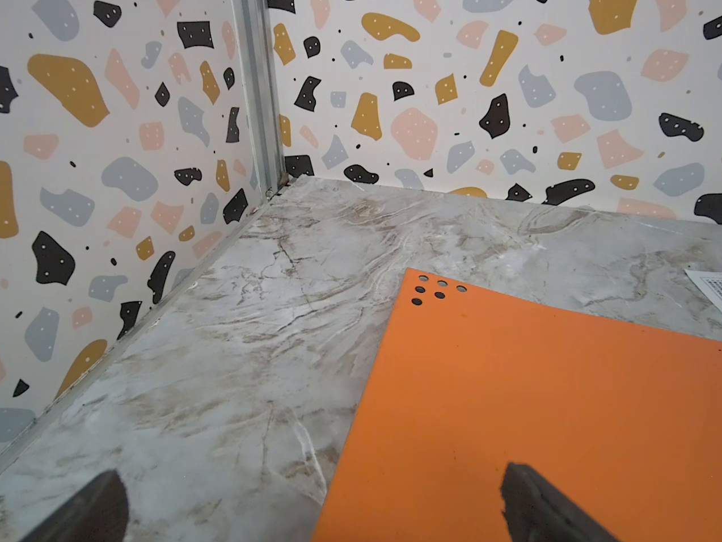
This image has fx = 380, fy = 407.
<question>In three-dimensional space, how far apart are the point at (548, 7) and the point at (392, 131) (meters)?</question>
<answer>0.187m</answer>
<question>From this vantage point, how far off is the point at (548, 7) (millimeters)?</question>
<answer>397mm</answer>
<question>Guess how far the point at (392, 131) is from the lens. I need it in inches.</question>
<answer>19.5in</answer>
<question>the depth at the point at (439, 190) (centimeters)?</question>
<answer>51.9cm</answer>
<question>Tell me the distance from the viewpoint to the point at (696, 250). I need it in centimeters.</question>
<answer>38.7cm</answer>
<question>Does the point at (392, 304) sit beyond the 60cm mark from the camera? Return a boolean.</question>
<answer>False</answer>
